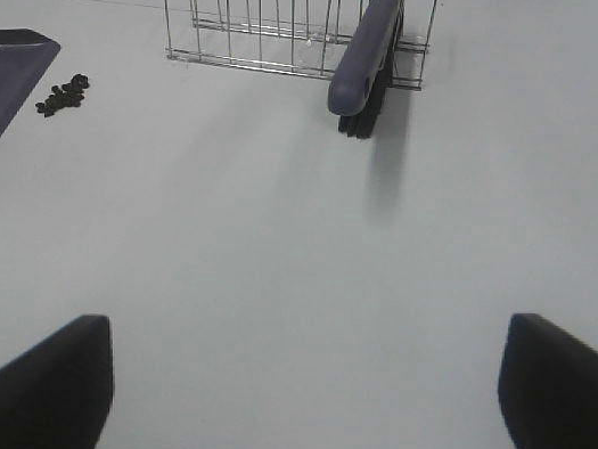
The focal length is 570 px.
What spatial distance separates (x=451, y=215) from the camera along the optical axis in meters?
0.506

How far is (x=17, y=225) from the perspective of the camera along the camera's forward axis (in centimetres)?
48.8

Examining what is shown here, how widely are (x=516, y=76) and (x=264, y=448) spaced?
19.97 inches

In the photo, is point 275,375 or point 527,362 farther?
point 275,375

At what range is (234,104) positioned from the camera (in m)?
0.613

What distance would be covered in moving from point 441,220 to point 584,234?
0.403 feet

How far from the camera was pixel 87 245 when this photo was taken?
47.5 cm

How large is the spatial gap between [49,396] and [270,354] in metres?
0.328

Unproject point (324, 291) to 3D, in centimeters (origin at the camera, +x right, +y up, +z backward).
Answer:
(2.0, -5.2, -44.8)

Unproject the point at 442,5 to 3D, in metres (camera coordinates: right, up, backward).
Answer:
(0.197, 0.301, -0.773)

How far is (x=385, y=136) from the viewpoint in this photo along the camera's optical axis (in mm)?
581

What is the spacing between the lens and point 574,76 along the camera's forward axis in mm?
659

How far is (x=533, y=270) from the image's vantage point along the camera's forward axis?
1.532ft

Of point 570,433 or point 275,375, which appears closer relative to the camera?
point 570,433

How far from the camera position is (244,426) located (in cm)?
37.6

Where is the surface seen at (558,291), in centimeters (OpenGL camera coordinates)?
(20.6, -5.3, -45.4)

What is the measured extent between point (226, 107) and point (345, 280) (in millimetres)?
256

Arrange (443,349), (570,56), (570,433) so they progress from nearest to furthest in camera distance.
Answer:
1. (570,433)
2. (443,349)
3. (570,56)

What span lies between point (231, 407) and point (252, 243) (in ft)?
0.465

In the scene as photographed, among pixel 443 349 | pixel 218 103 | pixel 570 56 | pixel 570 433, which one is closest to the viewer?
pixel 570 433

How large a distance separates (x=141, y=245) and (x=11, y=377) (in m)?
0.396

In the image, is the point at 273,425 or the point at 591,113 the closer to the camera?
the point at 273,425

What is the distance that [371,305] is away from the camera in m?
0.440
